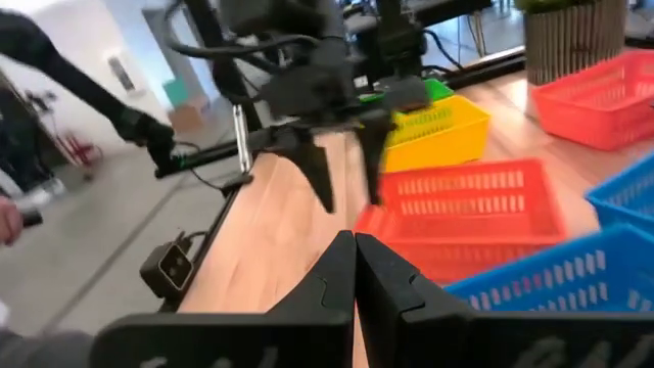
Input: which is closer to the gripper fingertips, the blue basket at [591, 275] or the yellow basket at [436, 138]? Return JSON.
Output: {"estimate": "blue basket"}
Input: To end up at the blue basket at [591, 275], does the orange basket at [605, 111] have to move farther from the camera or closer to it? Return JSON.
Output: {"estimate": "closer"}
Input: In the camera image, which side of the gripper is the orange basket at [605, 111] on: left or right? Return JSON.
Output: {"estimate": "right"}
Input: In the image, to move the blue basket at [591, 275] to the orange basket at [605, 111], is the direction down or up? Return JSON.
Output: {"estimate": "up"}
